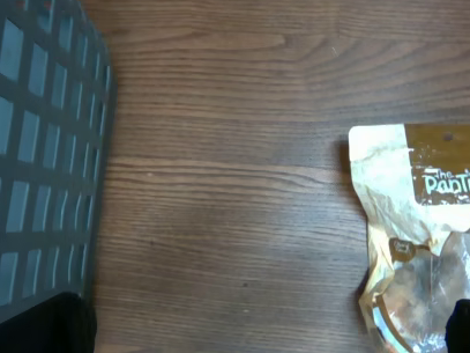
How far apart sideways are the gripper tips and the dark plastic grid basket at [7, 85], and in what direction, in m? Maybe 0.122 meters to the left.
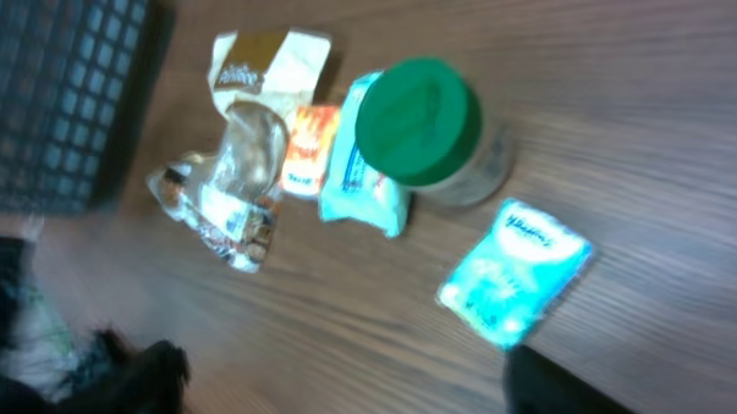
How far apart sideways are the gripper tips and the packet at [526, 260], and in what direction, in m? Maybe 0.091 meters to the right.
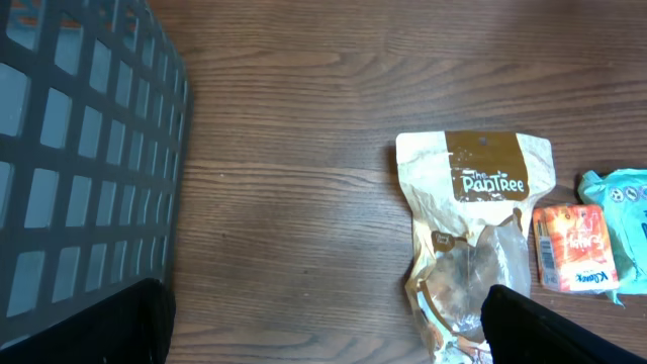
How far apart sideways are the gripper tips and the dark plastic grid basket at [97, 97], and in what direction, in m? Maybe 0.122 meters to the left.
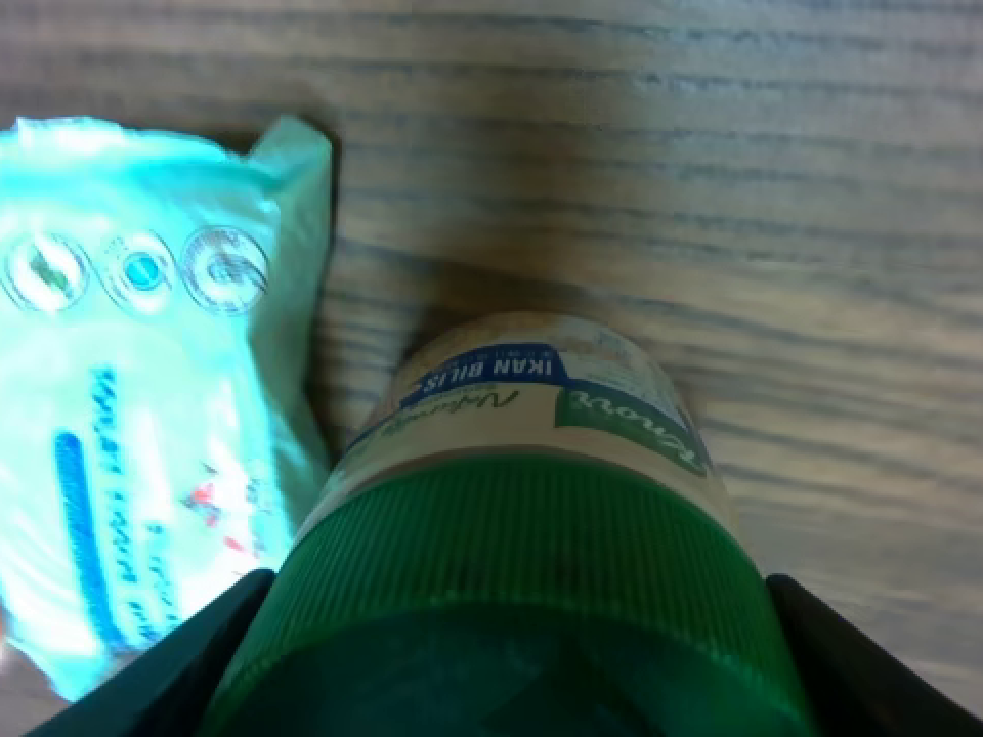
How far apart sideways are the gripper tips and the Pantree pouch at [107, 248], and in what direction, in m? Maybe 0.070 meters to the left.
